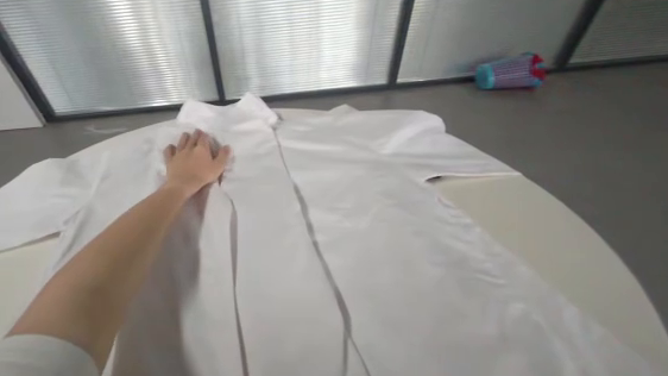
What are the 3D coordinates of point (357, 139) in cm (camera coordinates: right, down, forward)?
(3.6, -10.8, 63.8)

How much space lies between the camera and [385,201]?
53.6cm

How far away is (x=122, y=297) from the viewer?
0.30m

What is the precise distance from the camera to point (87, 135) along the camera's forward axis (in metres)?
1.85

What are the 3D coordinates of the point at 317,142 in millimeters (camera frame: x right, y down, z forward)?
(-27, -101, 631)

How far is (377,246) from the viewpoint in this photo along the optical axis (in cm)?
47.8

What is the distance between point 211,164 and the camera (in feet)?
1.74

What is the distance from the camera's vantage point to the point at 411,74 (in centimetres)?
237.8

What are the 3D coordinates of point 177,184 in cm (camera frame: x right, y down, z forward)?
(-19.4, -0.3, 44.9)

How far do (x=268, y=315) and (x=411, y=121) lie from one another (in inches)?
18.66

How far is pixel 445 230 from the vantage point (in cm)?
50.6

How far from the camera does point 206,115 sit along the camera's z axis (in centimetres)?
66.0

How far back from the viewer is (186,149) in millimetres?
528
